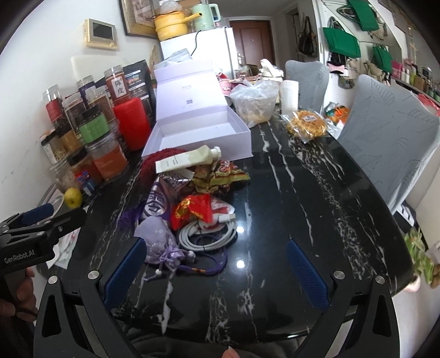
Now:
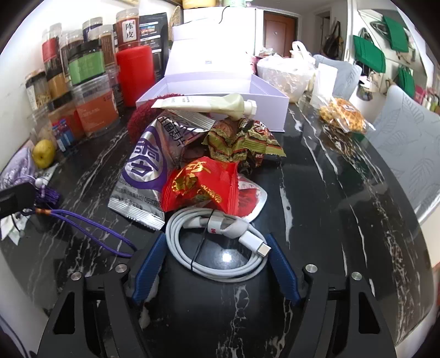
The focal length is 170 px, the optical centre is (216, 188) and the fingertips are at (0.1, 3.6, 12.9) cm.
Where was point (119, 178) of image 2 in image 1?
[142, 214]
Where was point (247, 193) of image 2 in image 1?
[221, 210]
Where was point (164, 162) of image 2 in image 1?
[168, 202]
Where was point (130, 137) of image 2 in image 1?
[143, 183]
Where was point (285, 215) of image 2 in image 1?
[247, 219]
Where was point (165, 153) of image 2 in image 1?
[167, 195]
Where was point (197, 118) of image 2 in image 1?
[184, 171]
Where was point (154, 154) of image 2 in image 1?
[161, 198]
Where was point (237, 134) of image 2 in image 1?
[210, 174]
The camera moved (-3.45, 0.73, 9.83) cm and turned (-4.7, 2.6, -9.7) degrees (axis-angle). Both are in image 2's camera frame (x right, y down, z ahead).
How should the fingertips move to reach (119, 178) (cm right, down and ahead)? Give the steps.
Match in image 1: (142, 214)
Lens distortion: too large to triangulate
Estimated depth ≈ 13.5 cm
Right of the camera ≈ -8.7 cm
Down from the camera ≈ -0.9 cm
Offset = (right, down, depth) - fingertips = (-8.7, -0.9, 13.5) - (0.1, 3.6, 12.9) = (-8.8, -4.5, 0.6) cm
Between the fingers? no
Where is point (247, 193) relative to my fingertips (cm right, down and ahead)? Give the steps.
Match in image 1: (221, 210)
Lens distortion: small
With the camera's turn undone = (221, 210) rotated by (4.7, -2.6, 9.7) degrees = (211, 196)
Disparity in x = 211 - 247 = -36 px
Pixels from centre = 211 - 216 = -5 px
Depth = (focal length × move right - pixels from centre × move ahead) / disparity = (170 × (-3.45) - (-5) × 9.83) / (-36) = (-586.5 - (-49.15)) / (-36) = -537.35 / (-36) = 14.9 cm
Right of the camera = (x - centre x) × depth / focal length = (247 - 216) × 14.9 / 170 = 2.7 cm
Down from the camera = (y - centre y) × depth / focal length = (193 - 188) × 14.9 / 170 = 0.4 cm
Offset = (right, down, depth) - fingertips = (2.7, 0.4, 14.9) - (0.1, 3.6, 12.9) = (2.6, -3.2, 2.0) cm
Between the fingers? no
